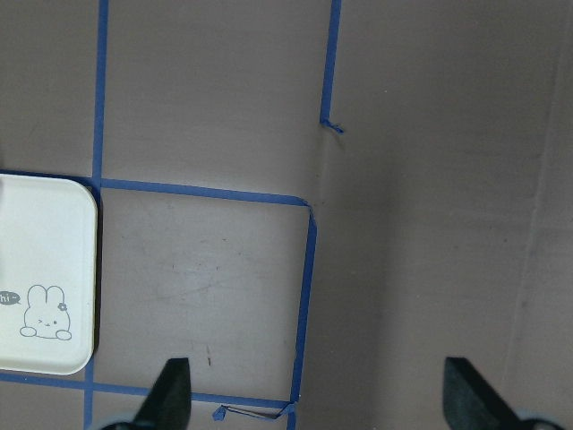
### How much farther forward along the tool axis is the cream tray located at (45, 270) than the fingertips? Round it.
about 30 centimeters

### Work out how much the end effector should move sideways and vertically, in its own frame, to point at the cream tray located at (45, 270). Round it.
left 29 centimeters, down 4 centimeters

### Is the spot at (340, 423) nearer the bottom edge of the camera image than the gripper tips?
yes

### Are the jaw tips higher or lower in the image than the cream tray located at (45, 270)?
lower

